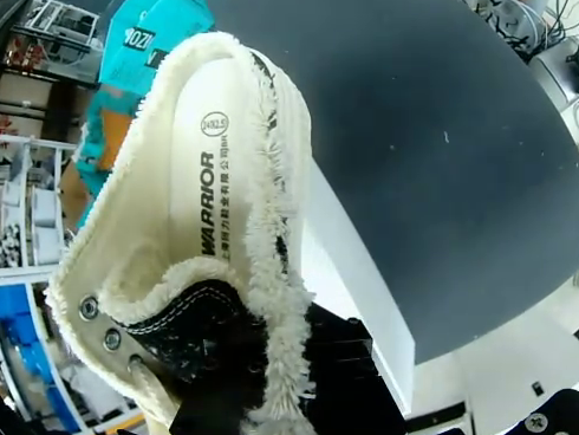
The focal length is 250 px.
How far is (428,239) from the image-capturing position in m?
0.272

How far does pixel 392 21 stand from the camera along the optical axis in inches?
10.78

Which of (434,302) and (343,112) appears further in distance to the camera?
(343,112)

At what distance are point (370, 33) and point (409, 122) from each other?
16.3cm

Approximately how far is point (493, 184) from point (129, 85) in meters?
0.780

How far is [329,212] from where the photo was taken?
25.8 cm

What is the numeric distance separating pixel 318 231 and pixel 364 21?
34.9cm

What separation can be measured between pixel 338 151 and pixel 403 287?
0.198 metres

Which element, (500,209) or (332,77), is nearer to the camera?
(500,209)

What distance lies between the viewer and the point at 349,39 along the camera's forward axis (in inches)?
12.12

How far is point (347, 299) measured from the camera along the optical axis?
0.179 meters

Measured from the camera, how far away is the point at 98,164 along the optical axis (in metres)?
1.346

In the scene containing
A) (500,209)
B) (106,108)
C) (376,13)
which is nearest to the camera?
(500,209)

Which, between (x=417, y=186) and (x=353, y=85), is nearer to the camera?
(x=417, y=186)

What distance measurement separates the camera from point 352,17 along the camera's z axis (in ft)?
0.989

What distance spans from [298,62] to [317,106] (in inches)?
3.78

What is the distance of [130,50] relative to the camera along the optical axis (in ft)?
1.282

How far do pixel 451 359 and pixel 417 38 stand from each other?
18.25 inches

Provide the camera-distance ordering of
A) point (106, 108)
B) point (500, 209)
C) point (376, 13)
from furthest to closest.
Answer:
point (106, 108) > point (376, 13) > point (500, 209)

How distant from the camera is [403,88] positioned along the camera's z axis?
0.278 meters

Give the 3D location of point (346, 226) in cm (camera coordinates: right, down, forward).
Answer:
(6.7, 1.1, 28.8)

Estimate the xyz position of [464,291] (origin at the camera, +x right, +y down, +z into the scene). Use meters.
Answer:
(0.220, 0.095, 0.248)

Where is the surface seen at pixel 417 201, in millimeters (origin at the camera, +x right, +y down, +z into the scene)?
(157, -19, 278)
